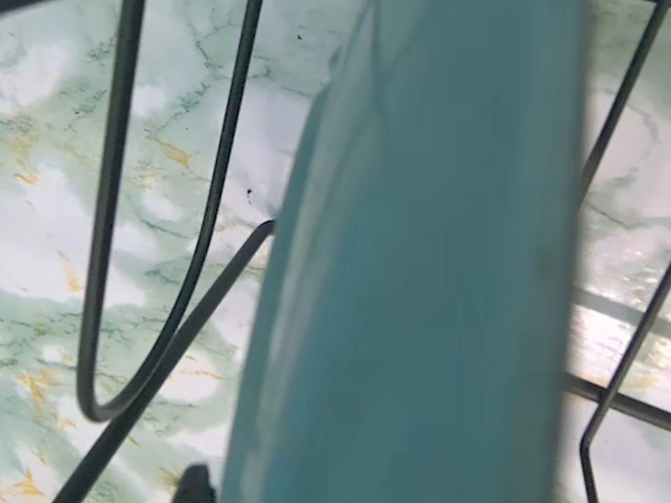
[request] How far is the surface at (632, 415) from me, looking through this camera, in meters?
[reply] around 0.219 meters
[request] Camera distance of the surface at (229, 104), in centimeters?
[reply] around 20.1 centimeters
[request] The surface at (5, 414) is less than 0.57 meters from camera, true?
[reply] yes
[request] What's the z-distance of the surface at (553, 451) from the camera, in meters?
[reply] around 0.076 meters
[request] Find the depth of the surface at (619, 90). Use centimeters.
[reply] around 18.1 centimeters
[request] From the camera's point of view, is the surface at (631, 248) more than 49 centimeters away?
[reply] no
